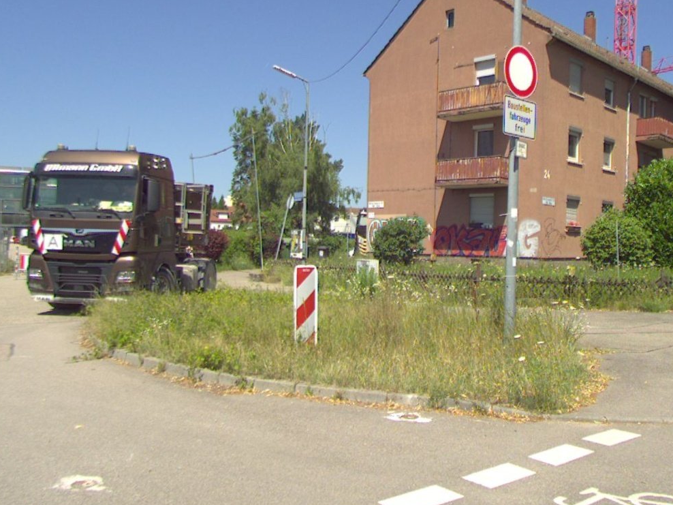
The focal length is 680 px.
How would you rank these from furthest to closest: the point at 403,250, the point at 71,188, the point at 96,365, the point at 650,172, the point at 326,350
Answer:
the point at 650,172 → the point at 403,250 → the point at 71,188 → the point at 96,365 → the point at 326,350

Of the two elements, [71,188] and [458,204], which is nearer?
[71,188]

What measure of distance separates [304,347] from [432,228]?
878 inches

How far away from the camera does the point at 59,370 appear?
8.20 metres

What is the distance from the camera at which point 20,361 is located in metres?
8.81

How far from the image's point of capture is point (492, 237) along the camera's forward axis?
88.8 ft

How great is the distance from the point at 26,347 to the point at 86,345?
1.56 metres

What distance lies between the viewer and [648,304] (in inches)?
582

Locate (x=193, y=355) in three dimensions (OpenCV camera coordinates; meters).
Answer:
(-1.53, 1.06, 7.35)

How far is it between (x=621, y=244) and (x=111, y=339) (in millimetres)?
18703

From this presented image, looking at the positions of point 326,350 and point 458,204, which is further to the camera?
point 458,204

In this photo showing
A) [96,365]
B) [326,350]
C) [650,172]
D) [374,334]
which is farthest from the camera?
[650,172]

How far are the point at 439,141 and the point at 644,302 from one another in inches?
607

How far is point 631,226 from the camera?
74.7 ft

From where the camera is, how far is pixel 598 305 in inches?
606

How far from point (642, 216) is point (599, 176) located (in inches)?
152

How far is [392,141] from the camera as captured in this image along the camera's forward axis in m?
30.8

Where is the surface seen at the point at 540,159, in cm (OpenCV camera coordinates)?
(789, -345, 2578)

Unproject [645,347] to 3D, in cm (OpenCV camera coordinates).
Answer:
(412, 123, 886)

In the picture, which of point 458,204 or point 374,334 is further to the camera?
point 458,204

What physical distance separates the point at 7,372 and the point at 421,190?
23.2 m

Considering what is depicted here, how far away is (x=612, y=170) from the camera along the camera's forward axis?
30.4 meters

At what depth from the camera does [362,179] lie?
32.2 meters
